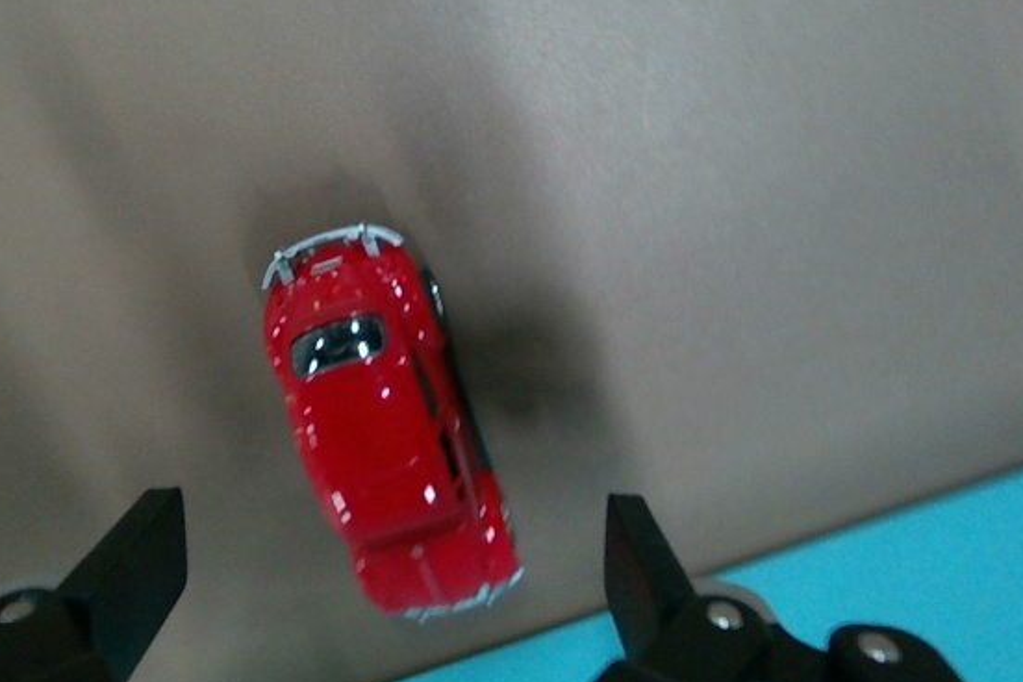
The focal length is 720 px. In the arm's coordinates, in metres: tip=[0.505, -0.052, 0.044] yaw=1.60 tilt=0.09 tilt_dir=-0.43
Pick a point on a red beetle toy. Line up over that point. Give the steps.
Red beetle toy: at (384, 419)
Spot straight below the gripper: (403, 506)
Gap right in the image ≈ -0.004 m
Gap up in the image ≈ 0.021 m
Image right, in the arm's axes = (cos(yaw), sin(yaw)) = (cos(1.60), sin(1.60)) = (-0.029, 1.000)
Image up, in the arm's axes = (-sin(yaw), cos(yaw)) = (-1.000, -0.029)
Move = gap right × image right + gap up × image up = -0.004 × (-0.029, 1.000) + 0.021 × (-1.000, -0.029) = (-0.021, -0.005) m
Target = tip + move = (0.505, -0.052) + (-0.021, -0.005) = (0.484, -0.057) m
Length of the move = √((-0.021)² + (-0.005)²) = 0.022 m
Already lined up (within 0.02 m)? 0.022 ≥ 0.02, so no
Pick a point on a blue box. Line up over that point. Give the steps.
Blue box: at (890, 582)
Spot straight below the gripper: (403, 506)
Gap right in the image ≈ 0.138 m
Gap up in the image ≈ -0.048 m
Image right, in the arm's axes = (cos(yaw), sin(yaw)) = (cos(1.60), sin(1.60)) = (-0.029, 1.000)
Image up, in the arm's axes = (-sin(yaw), cos(yaw)) = (-1.000, -0.029)
Move = gap right × image right + gap up × image up = 0.138 × (-0.029, 1.000) + (-0.048) × (-1.000, -0.029) = (0.044, 0.139) m
Target = tip + move = (0.505, -0.052) + (0.044, 0.139) = (0.549, 0.087) m
Length of the move = √(0.044² + 0.139²) = 0.146 m
Already lined up (within 0.02 m)? 0.146 ≥ 0.02, so no
